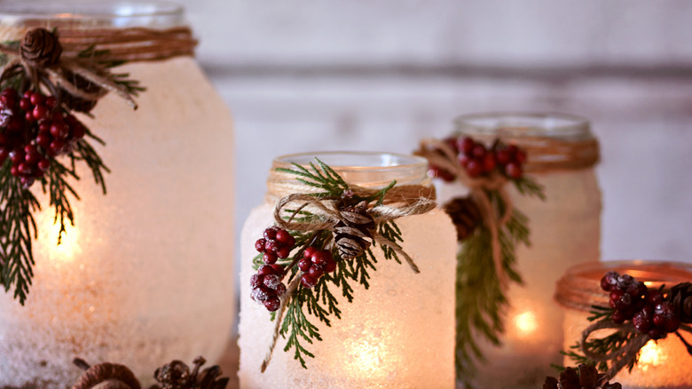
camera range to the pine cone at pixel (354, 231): 46.6 cm
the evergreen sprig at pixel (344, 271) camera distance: 48.0 cm
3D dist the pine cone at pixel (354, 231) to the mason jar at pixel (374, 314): 4.7 cm
